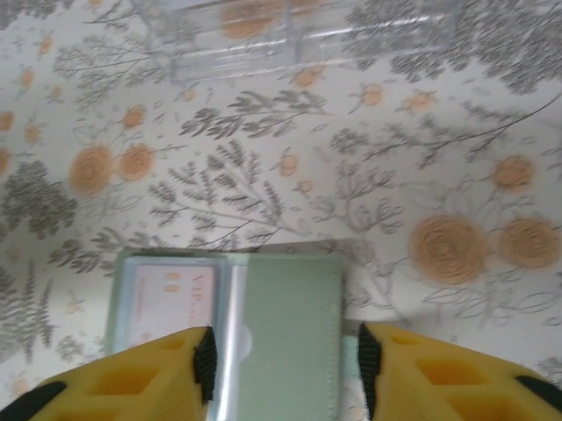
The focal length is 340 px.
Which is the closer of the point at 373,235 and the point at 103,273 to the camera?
the point at 373,235

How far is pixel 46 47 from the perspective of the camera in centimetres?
31.0

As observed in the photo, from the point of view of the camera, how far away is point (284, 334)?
203mm

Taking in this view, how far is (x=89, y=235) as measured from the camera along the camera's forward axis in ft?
0.844

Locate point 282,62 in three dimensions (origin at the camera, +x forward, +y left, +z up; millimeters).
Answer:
(241, 1, 104)

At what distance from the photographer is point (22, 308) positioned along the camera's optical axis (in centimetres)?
26.1

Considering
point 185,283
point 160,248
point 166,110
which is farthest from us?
point 166,110

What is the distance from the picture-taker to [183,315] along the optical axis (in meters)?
0.212

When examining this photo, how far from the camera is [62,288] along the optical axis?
0.834 feet

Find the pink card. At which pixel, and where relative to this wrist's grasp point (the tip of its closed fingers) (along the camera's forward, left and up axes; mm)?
[167, 298], offset (125, 75, -21)

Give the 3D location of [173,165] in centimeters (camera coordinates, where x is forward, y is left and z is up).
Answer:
(24.9, 8.0, 3.3)

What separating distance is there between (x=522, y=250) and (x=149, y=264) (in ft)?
0.737

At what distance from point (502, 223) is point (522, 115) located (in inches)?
2.51

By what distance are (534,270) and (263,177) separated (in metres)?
0.162

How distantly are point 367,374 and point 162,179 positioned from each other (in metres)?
0.209

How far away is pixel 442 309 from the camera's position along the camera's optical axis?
185mm

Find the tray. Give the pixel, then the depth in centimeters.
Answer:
(290, 35), 24.4 centimeters

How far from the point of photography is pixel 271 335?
8.06 inches

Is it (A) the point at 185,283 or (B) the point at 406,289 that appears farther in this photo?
(A) the point at 185,283
